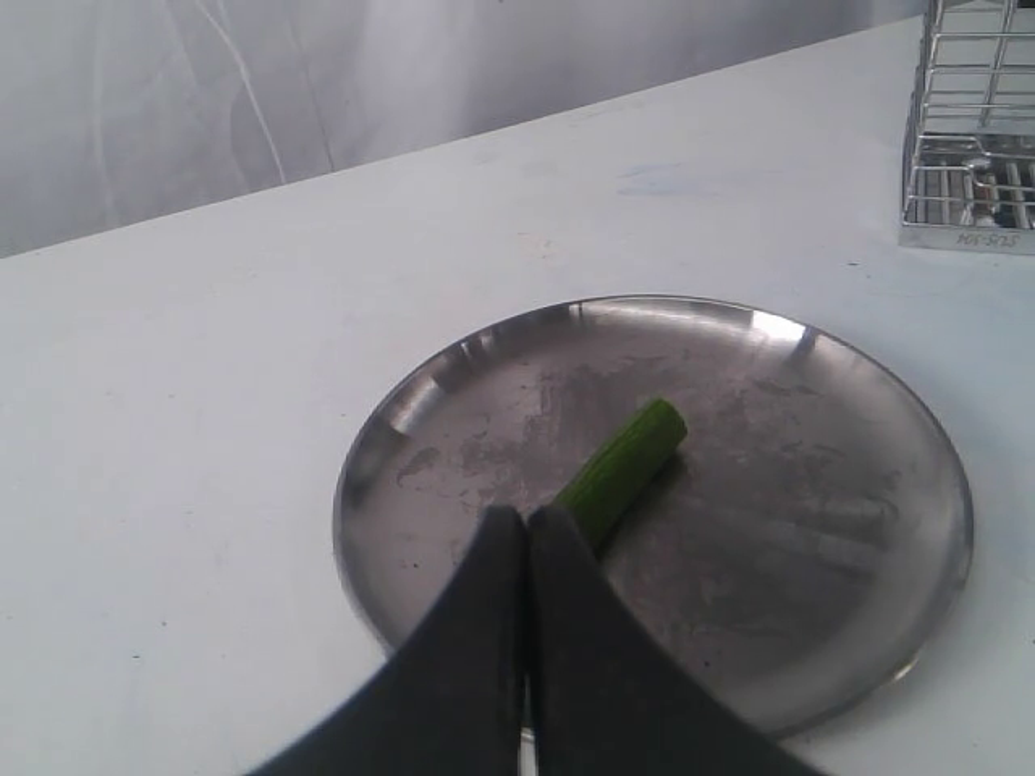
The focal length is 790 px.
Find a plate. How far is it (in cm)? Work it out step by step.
Position in the image: (793, 558)
Opposite edges: (363, 429), (967, 568)
Apparent size = √((967 - 363)² + (568 - 429)²) = 620 px
Real size ≈ 24.8 cm
Distance = focal length · real size / apparent size = 790 · 24.8 / 620 = 31.6 cm
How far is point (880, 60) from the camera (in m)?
0.77
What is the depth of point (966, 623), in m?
0.27
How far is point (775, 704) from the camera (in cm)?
25.0
